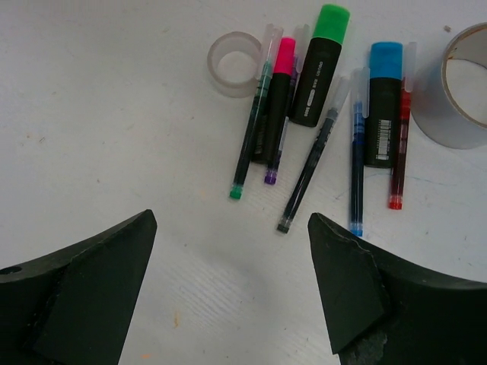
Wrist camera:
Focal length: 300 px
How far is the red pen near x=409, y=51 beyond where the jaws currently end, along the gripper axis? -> 17.5 centimeters
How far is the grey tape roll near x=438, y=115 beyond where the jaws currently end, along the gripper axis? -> 10.4 centimeters
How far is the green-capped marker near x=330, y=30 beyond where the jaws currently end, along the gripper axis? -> 17.8 centimeters
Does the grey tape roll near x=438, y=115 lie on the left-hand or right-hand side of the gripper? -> Right
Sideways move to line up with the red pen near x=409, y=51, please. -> Right by 15.1 centimeters
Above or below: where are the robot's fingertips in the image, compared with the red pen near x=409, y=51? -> Below
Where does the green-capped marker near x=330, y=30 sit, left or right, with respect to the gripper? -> Right
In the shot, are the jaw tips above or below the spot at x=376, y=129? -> Below
